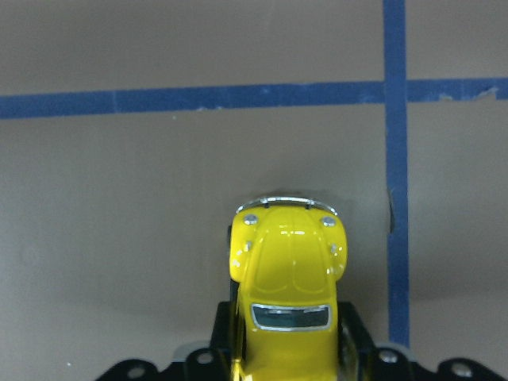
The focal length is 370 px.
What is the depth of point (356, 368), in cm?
11.6
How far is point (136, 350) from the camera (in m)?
0.166
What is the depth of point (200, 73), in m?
0.158
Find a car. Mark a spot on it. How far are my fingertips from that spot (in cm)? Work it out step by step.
Where the fingertips would meet: at (284, 323), depth ~ 16.0 cm
Car: at (288, 242), depth ~ 13.2 cm
Ahead = object depth - fingertip depth = 13.2 - 16.0 = -2.8 cm
Right of the fingertips ~ -0.1 cm
Down from the fingertips ~ -3.9 cm
Total distance = sqrt(ahead**2 + right**2 + down**2) = sqrt((-2.8)**2 + (-0.1)**2 + (-3.9)**2) = 4.8 cm
